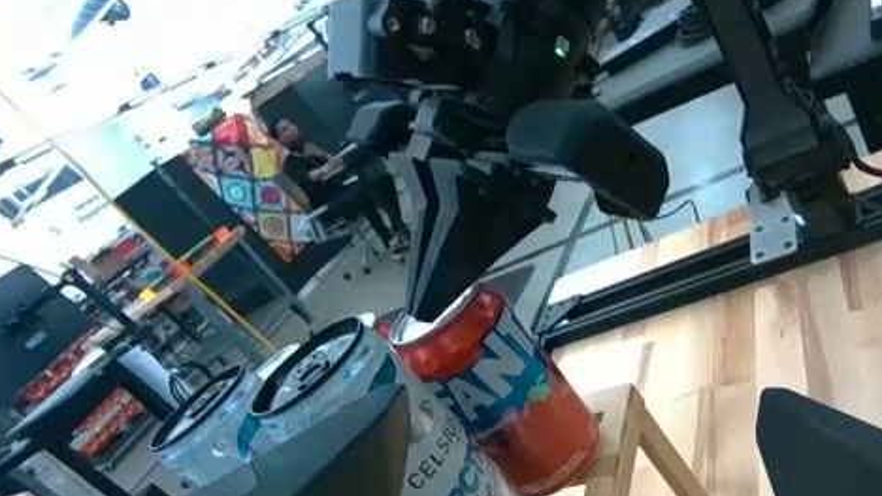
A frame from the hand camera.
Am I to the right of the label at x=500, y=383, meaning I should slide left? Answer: yes
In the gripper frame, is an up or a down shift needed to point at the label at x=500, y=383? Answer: down
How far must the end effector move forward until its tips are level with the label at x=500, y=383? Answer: 0.170 metres
